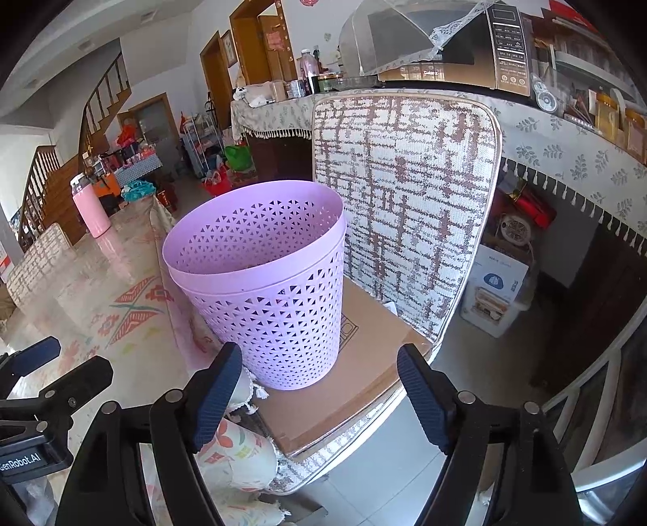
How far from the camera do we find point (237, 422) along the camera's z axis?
285mm

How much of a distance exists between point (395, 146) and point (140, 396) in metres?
0.466

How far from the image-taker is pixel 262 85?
1.327 meters

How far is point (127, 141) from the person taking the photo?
2.108 m

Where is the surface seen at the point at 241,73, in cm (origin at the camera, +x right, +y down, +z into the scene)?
(-84.6, -224.0, 190.4)

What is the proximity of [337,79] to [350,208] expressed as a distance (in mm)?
636

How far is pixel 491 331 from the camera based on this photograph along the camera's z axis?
2.782ft

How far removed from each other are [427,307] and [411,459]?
56.9cm

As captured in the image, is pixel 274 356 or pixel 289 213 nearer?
pixel 274 356

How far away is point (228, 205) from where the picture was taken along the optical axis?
1.102 feet

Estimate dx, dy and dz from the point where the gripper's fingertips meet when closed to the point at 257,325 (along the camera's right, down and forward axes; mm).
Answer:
(-60, 8, 101)

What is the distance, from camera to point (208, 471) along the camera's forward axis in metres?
0.139

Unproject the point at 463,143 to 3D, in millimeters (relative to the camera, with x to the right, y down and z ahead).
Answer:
(209, -196, 276)

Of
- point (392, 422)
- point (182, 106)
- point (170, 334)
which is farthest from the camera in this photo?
point (182, 106)

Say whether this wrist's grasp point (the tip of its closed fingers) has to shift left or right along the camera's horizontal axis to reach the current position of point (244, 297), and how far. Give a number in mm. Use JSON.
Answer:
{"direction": "left", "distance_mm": 62}

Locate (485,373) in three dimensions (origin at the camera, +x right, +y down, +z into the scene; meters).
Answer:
(0.649, 0.367, 0.762)

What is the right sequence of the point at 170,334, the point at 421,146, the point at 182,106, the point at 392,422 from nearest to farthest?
the point at 170,334, the point at 421,146, the point at 392,422, the point at 182,106

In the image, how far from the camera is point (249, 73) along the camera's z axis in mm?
1897

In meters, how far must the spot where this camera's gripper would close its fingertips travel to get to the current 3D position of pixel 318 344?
0.176

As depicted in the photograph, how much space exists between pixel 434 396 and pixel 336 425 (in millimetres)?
299

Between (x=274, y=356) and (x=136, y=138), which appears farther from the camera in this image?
(x=136, y=138)

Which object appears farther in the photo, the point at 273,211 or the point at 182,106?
the point at 182,106

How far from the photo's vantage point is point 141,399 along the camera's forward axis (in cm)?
13.3

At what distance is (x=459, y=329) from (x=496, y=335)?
0.176 metres

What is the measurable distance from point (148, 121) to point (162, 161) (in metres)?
0.974

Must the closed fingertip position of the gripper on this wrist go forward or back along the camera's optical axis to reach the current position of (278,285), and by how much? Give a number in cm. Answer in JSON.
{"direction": "forward", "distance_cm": 6.9}

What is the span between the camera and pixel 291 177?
1480 millimetres
